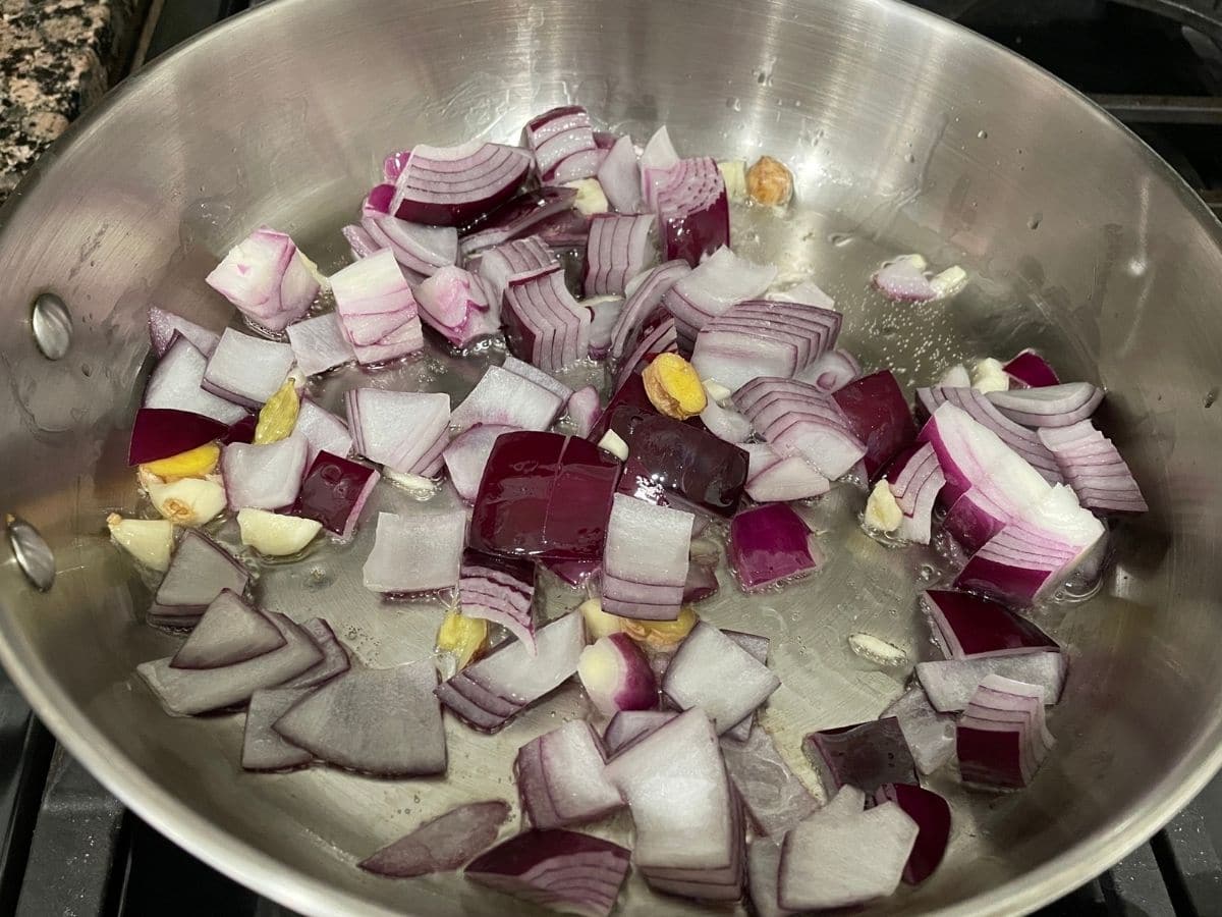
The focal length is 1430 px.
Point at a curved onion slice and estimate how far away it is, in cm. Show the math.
Position in the image: (373, 721)
Edge pixels: (273, 723), (440, 721)
Size in the image = √((440 - 273)² + (723 - 721)²) = 167 px
True size ≈ 3.7 cm
Distance from the camera = focal length · true size / size in the image = 1430 · 3.7 / 167 = 31.7 cm
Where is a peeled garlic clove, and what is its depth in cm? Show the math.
Position in the image: (275, 532)
Edge pixels: (237, 526), (314, 536)
Size in the image = √((314 - 237)² + (536 - 526)²) = 78 px
True size ≈ 1.9 cm
Distance from the camera = focal length · true size / size in the image = 1430 · 1.9 / 78 = 34.8 cm
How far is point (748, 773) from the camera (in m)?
0.32
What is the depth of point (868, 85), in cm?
41.7
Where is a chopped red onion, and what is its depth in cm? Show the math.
Position in the image: (682, 809)
Edge pixels: (662, 726), (707, 898)
Size in the image = √((707 - 662)² + (898 - 726)²) = 178 px
True size ≈ 3.7 cm
Distance from the camera = focal length · true size / size in the image = 1430 · 3.7 / 178 = 29.7 cm
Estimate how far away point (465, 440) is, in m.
0.36
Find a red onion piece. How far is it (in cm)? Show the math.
Position in the image: (231, 677)
Edge pixels: (158, 696), (317, 649)
Size in the image = √((317 - 158)² + (696 - 649)²) = 166 px
True size ≈ 3.6 cm
Distance from the camera = focal length · true size / size in the image = 1430 · 3.6 / 166 = 31.0 cm
